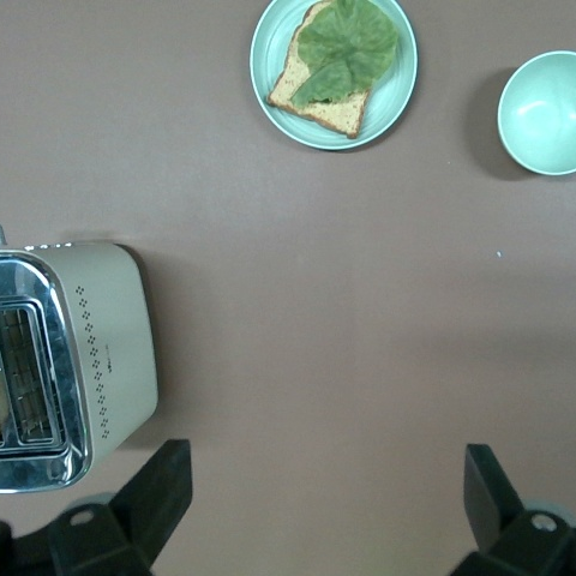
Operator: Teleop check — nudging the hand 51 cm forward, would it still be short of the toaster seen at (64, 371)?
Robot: no
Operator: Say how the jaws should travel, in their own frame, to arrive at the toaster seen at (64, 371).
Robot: left: 28.0 cm, down: 4.1 cm, forward: 28.9 cm
